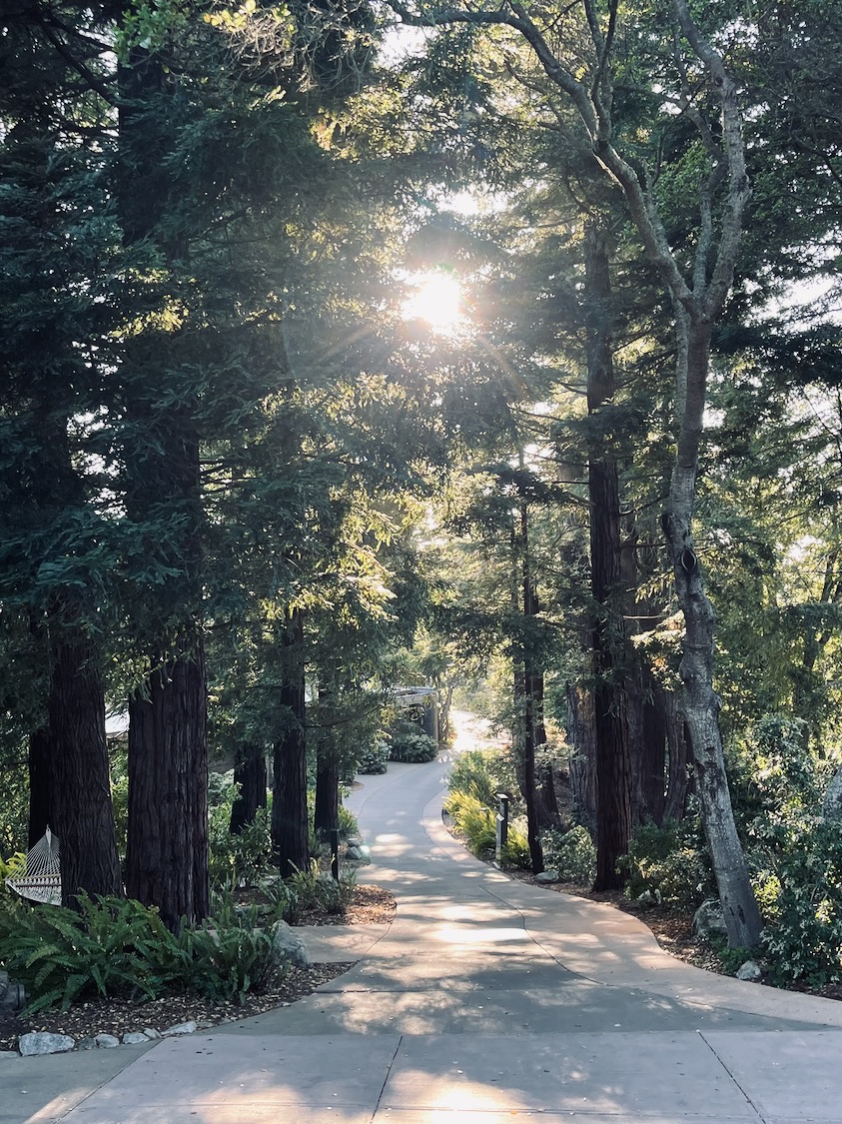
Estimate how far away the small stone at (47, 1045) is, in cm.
616.4
